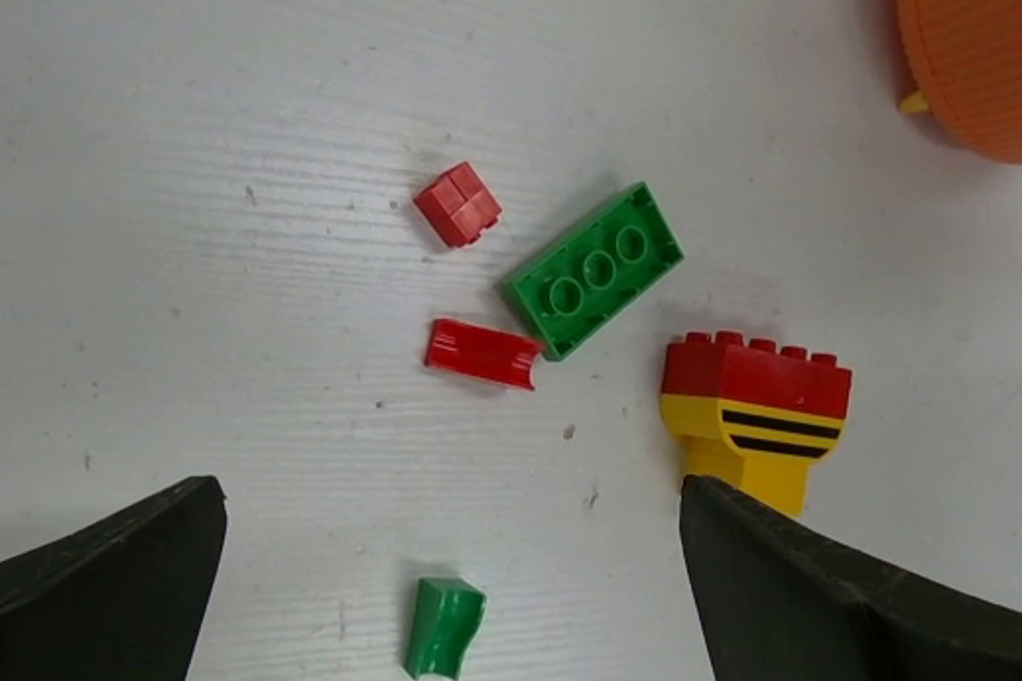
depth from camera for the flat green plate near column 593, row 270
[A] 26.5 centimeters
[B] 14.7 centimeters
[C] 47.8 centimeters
A
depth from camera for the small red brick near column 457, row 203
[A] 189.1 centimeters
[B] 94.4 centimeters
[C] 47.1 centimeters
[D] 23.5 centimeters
D
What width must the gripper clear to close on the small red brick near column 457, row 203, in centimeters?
2.1 centimeters.
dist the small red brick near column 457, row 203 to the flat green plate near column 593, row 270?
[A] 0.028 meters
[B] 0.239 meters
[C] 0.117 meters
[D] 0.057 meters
D
